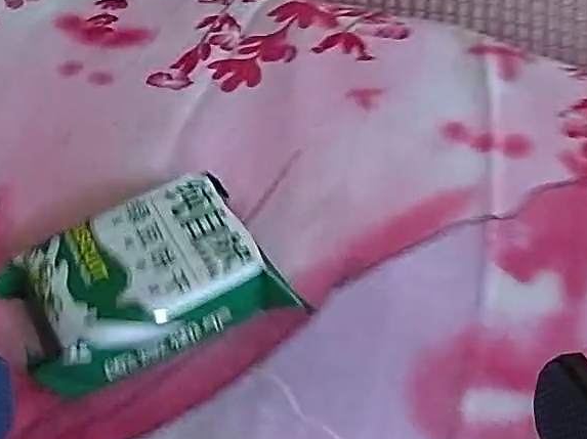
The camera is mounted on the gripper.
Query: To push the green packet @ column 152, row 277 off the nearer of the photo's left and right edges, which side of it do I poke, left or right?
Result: Right
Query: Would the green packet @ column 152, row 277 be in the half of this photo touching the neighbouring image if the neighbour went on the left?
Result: Yes
